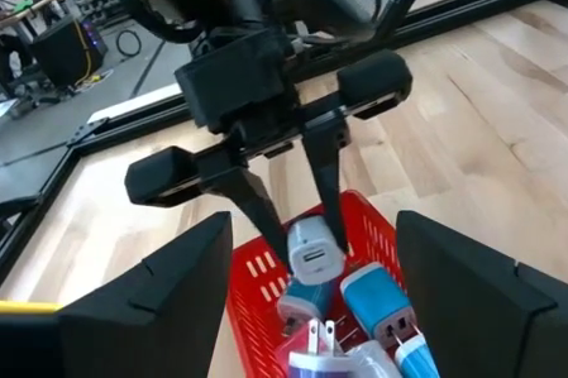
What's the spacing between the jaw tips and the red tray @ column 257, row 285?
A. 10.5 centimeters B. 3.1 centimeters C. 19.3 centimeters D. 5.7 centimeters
C
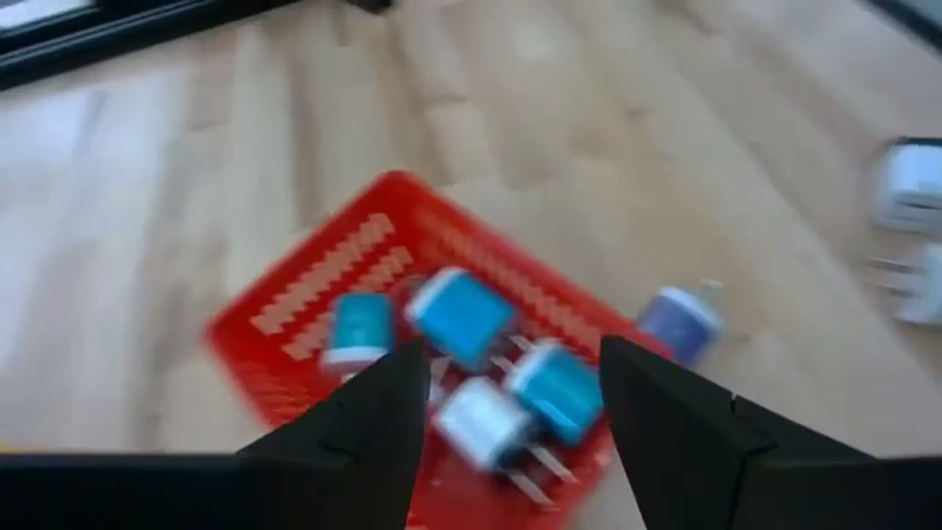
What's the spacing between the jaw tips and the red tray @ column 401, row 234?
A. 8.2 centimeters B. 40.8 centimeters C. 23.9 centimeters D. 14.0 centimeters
D
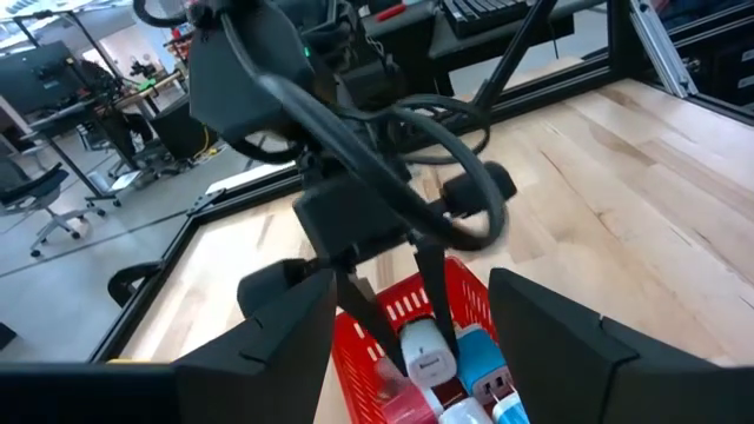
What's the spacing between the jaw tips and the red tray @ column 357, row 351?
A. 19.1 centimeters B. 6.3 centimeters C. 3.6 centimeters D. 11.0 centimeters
A
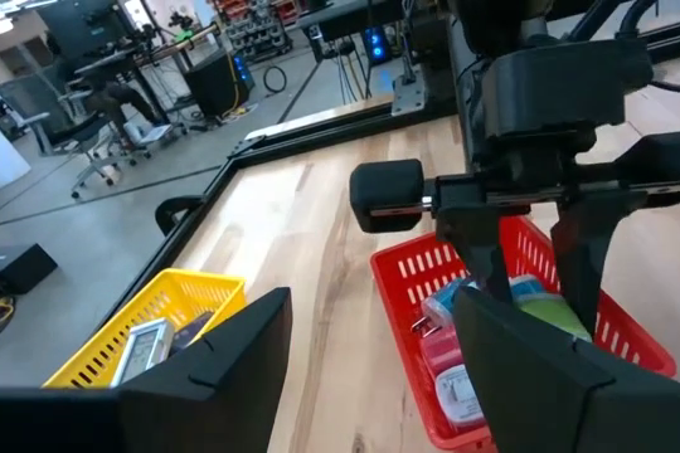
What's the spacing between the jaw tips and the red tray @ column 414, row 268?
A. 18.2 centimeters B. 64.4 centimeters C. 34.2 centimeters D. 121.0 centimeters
A
